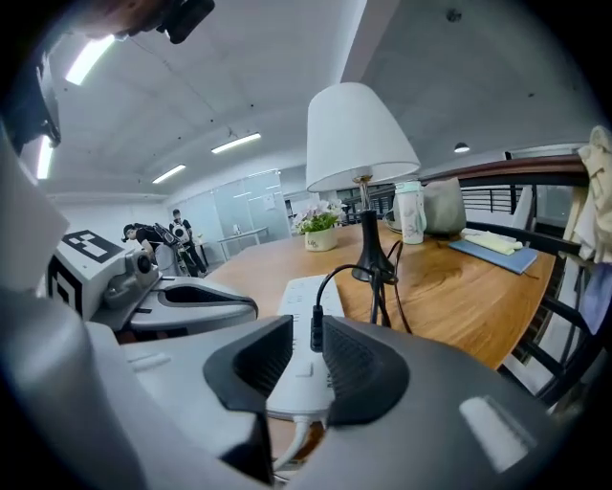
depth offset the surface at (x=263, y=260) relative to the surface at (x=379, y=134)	427 mm
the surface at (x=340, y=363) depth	76 mm
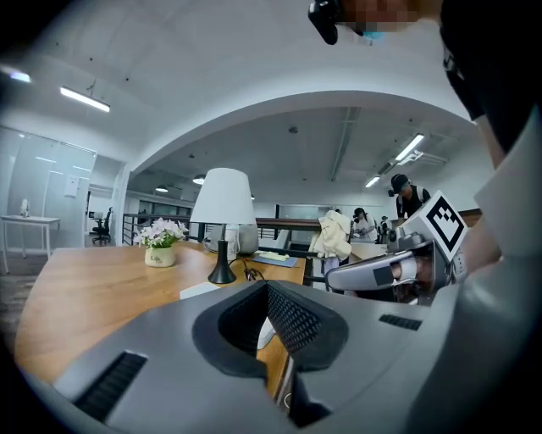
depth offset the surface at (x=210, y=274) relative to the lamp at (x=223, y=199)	64 mm
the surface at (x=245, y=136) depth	3012 mm
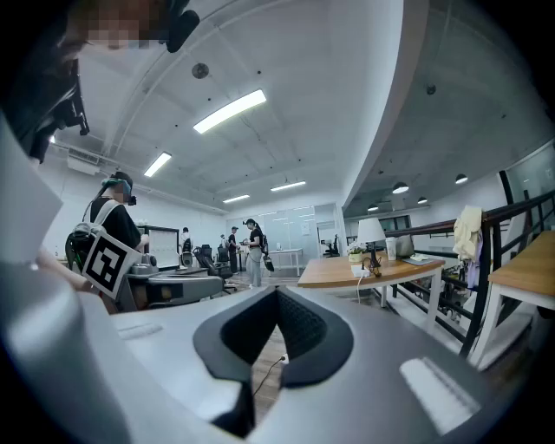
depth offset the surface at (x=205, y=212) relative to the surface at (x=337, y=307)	5341 mm
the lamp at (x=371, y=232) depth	798 mm
